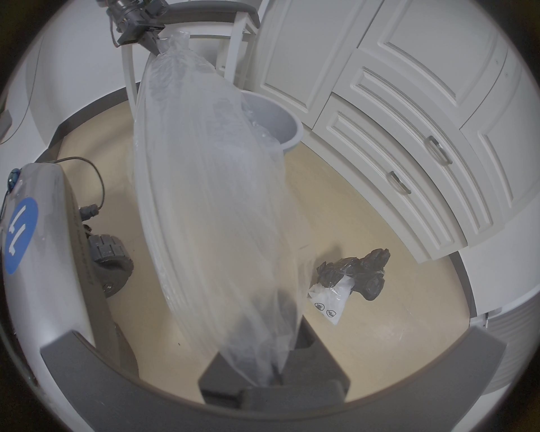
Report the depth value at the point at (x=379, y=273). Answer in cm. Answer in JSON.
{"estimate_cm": 21.9}
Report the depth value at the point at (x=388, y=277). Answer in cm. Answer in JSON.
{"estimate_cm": 40.9}
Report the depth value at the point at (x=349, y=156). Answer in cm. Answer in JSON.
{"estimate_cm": 50.7}
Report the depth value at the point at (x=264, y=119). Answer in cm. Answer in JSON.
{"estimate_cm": 27.0}
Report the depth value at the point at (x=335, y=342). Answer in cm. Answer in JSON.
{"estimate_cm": 27.7}
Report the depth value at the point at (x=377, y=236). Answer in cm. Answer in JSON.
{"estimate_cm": 48.3}
